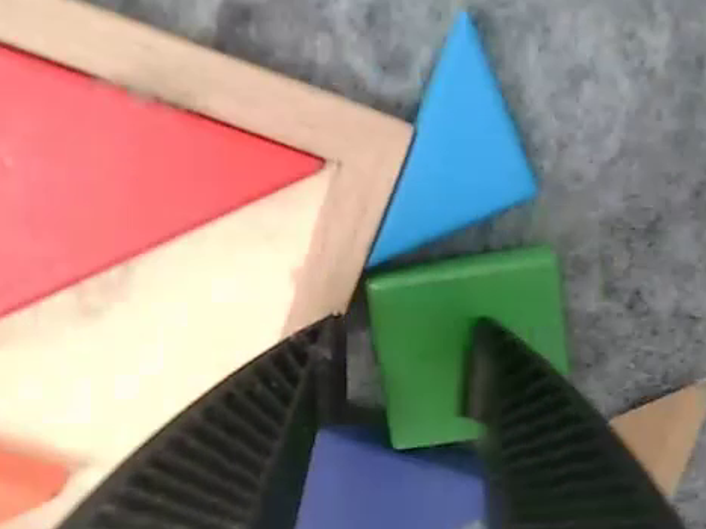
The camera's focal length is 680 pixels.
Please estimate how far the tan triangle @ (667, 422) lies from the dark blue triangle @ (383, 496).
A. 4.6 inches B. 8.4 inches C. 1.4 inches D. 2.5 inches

D

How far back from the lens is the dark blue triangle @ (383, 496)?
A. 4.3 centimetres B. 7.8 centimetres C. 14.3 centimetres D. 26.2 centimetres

C

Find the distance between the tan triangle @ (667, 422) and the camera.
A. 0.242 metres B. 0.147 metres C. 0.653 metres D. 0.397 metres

B

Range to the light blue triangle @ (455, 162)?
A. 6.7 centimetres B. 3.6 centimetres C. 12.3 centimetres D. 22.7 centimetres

C

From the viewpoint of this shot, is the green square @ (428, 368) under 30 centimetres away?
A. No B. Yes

B

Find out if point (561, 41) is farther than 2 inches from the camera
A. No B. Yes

B

